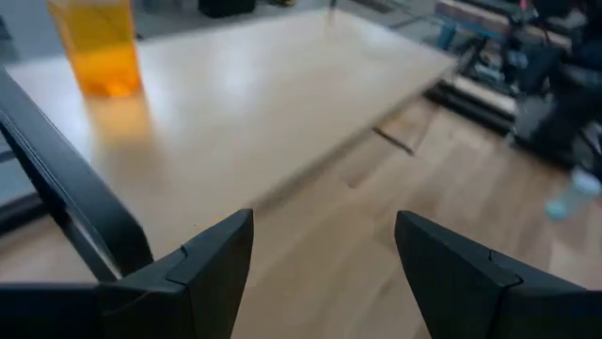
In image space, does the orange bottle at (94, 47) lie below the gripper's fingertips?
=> No
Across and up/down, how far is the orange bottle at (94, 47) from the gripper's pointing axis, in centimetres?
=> Left by 13.8 centimetres and up by 6.4 centimetres
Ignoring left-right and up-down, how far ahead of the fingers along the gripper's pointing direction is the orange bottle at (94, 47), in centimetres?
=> 10.2 centimetres
